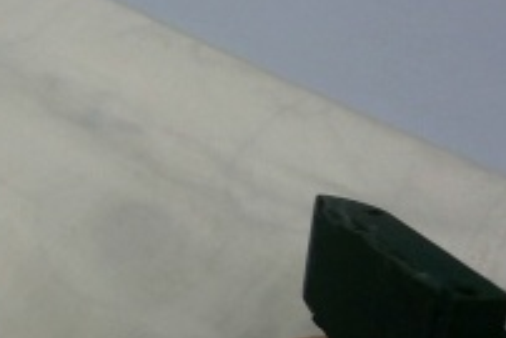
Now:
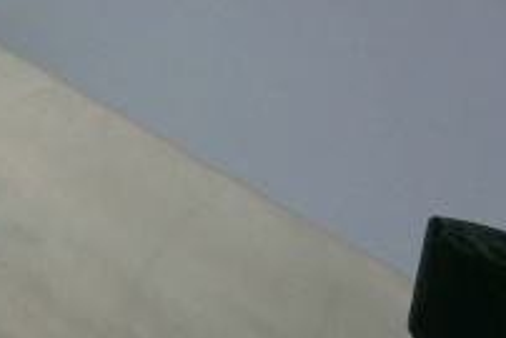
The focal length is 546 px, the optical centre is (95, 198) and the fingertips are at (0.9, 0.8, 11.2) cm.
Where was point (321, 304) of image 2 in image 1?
[398, 178]
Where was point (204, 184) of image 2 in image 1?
[287, 94]
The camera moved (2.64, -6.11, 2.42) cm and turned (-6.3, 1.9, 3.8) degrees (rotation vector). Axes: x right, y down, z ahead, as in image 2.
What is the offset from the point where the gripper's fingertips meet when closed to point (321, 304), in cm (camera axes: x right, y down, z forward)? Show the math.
In image 1: (398, 178)
Lens distortion: small
Without the rotation = (398, 178) rotated by (6.3, -1.9, -3.8) degrees = (374, 99)
Shift in y = 99 − 304 = -205 px
Pixels from centre = 99 − 198 = -99 px
Depth = (focal length × move down − pixels from centre × move ahead) ÷ shift = (546 × (-6.11) − (-99) × 2.42) ÷ (-205) = (-3336.06 − (-239.58)) ÷ (-205) = -3096.48 ÷ (-205) = 15.1 cm
Right of the camera = (x − centre x) × depth ÷ focal length = (321 − 95) × 15.1 ÷ 546 = 6.3 cm
Down from the camera = (y − centre y) × depth ÷ focal length = (304 − 198) × 15.1 ÷ 546 = 2.9 cm
From the fingertips = (right, down, depth) − fingertips = (6.3, 2.9, 15.1) − (0.9, 0.8, 11.2) = (5.4, 2.1, 3.9) cm
Is that point where the fingertips would close? no
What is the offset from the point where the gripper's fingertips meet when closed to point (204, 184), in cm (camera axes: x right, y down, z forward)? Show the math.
In image 1: (287, 94)
Lens distortion: small
Without the rotation = (287, 94) rotated by (6.3, -1.9, -3.8) degrees = (263, 19)
Shift in y = 19 − 184 = -165 px
Pixels from centre = 19 − 198 = -179 px
Depth = (focal length × move down − pixels from centre × move ahead) ÷ shift = (546 × (-6.11) − (-179) × 2.42) ÷ (-165) = (-3336.06 − (-433.18)) ÷ (-165) = -2902.88 ÷ (-165) = 17.6 cm
Right of the camera = (x − centre x) × depth ÷ focal length = (204 − 95) × 17.6 ÷ 546 = 3.5 cm
Down from the camera = (y − centre y) × depth ÷ focal length = (184 − 198) × 17.6 ÷ 546 = -0.5 cm
From the fingertips = (right, down, depth) − fingertips = (3.5, -0.5, 17.6) − (0.9, 0.8, 11.2) = (2.6, -1.3, 6.4) cm
Is that point where the fingertips would close? no
